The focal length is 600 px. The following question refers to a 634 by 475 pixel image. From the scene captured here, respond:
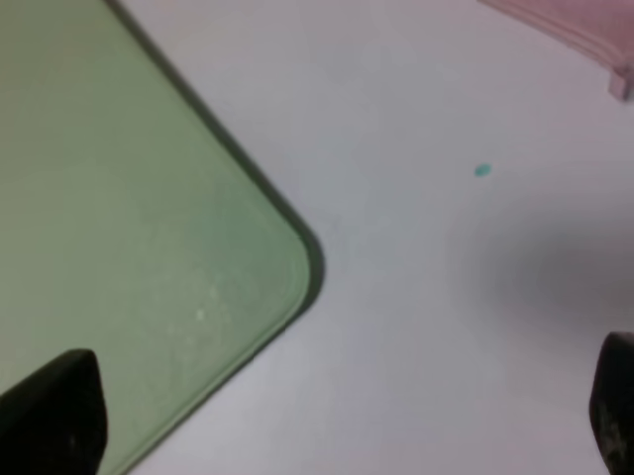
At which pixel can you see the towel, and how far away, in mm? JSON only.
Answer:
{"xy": [580, 30], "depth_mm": 310}

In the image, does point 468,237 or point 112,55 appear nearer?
point 468,237

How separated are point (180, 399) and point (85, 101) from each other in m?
0.190

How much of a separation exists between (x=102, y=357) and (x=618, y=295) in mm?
294

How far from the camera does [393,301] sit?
335mm

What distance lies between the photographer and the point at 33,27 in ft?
1.240

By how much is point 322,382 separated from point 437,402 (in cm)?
6.4

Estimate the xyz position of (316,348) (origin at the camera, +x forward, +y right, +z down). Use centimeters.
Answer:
(34.3, -0.3, 6.2)

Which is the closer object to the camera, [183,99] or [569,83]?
[569,83]

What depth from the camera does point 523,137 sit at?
12.74 inches

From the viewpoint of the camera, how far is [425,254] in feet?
1.090

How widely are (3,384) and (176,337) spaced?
11.9 centimetres

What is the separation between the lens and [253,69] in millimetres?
354

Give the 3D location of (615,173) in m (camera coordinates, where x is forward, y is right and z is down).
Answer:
(0.314, 0.152, -0.035)

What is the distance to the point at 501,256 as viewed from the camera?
1.064 feet

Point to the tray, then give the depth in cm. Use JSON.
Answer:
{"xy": [119, 198], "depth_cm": 36.5}

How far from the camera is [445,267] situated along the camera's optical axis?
0.330 meters

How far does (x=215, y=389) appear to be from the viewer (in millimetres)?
354
